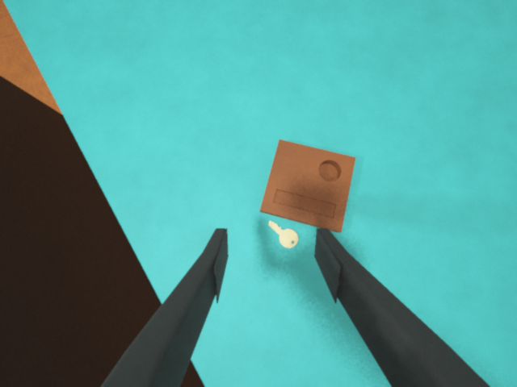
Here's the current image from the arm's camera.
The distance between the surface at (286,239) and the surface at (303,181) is 7 cm.
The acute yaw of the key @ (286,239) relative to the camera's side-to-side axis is 23 deg.
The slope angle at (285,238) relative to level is 0 deg.
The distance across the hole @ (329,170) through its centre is 3 cm.
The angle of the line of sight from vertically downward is 12 deg.
